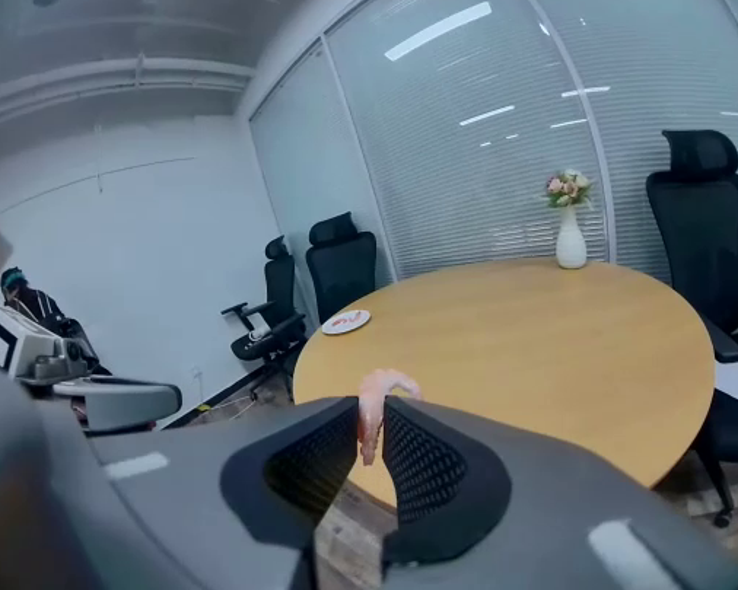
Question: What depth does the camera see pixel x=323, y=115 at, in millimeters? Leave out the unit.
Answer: 1138

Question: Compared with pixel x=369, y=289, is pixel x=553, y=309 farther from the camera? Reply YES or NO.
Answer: NO

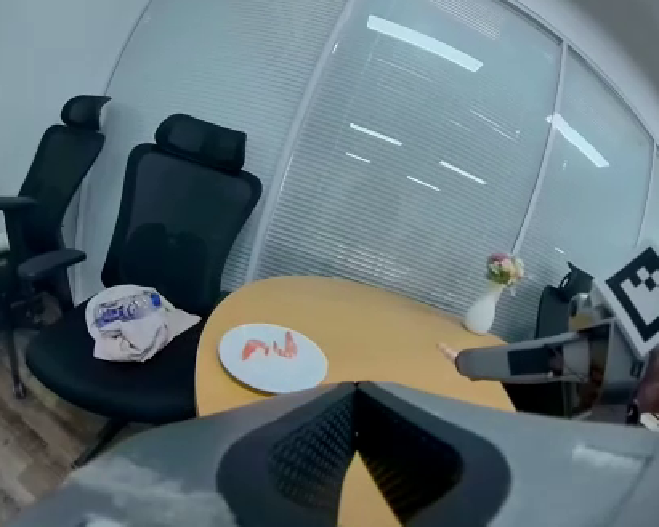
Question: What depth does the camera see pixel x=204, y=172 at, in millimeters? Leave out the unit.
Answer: 800

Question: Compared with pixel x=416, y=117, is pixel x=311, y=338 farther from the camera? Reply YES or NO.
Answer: NO

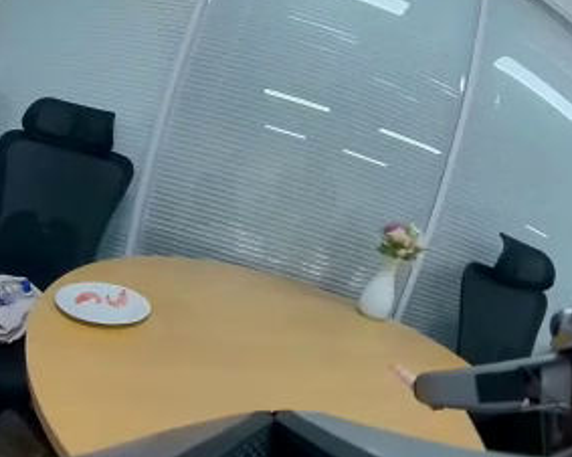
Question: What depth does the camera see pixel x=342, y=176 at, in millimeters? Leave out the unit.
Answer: 1104

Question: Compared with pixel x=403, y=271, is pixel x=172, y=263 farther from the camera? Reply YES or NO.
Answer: NO

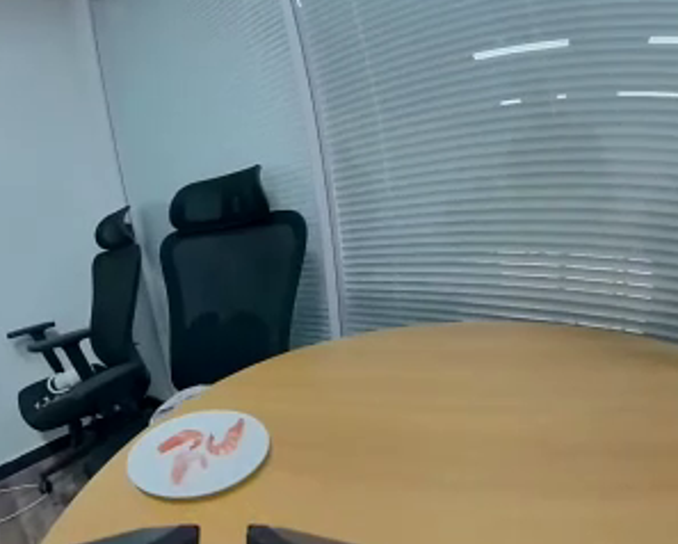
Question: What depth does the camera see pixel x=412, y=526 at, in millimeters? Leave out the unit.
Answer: 223

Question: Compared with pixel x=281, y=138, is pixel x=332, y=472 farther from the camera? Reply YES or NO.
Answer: NO

